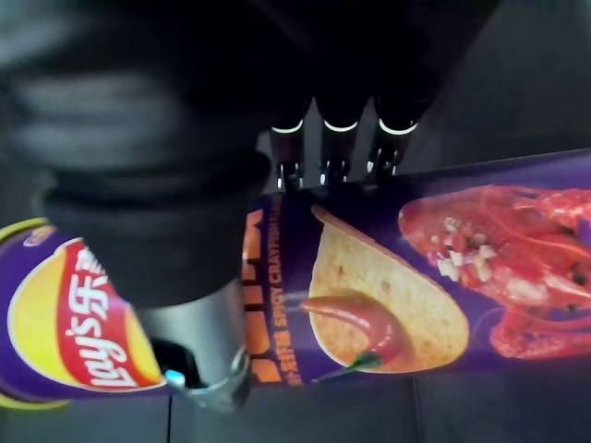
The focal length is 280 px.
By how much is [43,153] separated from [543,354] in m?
0.14

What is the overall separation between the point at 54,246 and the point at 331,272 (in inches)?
3.70

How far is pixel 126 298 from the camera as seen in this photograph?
0.215 feet

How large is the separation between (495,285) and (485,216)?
0.83 inches

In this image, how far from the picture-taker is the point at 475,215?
0.09 m

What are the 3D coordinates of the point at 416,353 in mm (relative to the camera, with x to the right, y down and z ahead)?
(42, 39, 91)

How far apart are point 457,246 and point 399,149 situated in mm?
42

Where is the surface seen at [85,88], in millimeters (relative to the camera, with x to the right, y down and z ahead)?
(-29, -20, 40)

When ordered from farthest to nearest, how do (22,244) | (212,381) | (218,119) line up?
(22,244), (212,381), (218,119)

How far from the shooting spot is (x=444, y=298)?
0.287ft

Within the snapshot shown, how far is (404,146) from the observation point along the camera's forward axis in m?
0.11

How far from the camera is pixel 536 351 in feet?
0.29

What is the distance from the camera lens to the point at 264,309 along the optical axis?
0.292 feet

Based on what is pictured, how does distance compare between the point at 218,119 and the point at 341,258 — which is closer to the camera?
the point at 218,119

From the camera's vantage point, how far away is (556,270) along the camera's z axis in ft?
0.27

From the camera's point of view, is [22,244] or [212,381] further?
[22,244]

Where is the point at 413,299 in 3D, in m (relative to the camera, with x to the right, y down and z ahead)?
(0.039, 0.021, 0.088)

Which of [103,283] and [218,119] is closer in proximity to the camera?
[218,119]

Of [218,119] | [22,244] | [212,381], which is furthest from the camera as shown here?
[22,244]

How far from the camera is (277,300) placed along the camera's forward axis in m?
0.09

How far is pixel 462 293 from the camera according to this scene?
0.284ft

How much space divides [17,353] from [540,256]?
0.554 feet

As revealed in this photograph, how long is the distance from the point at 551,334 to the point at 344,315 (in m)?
0.06
